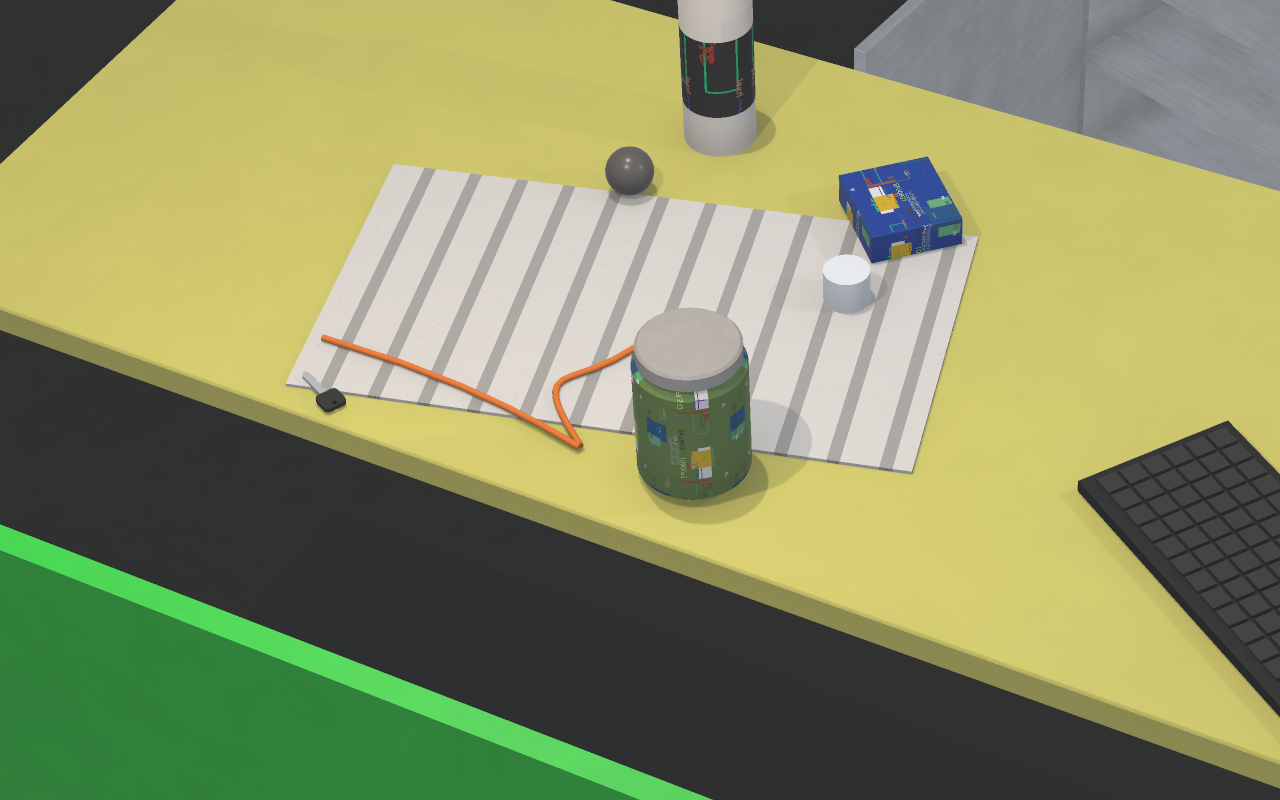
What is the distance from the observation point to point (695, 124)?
2722 mm

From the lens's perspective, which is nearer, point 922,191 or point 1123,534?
point 1123,534

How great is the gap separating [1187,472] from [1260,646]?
0.176m

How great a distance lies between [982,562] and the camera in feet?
7.797

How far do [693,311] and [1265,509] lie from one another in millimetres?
433

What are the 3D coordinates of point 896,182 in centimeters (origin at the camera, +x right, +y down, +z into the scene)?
(20.4, -17.3, 265.1)

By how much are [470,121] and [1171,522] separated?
0.738m

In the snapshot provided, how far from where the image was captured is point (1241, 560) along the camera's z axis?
2.342 m

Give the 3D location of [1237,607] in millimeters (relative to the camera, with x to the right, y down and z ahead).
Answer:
(414, 144, 2309)

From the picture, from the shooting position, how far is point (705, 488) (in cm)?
241.9

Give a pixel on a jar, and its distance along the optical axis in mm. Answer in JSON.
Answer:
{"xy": [691, 404], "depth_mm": 2362}

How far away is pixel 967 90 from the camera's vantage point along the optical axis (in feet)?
11.417

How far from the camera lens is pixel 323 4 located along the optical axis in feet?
9.582

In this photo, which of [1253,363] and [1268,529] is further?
[1253,363]

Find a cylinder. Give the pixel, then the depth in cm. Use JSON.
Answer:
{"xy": [846, 284], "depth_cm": 255.9}

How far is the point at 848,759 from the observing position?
3.478 m

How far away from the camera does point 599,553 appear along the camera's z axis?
3720 mm

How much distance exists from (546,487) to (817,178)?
0.411 metres

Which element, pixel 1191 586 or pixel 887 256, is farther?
pixel 887 256
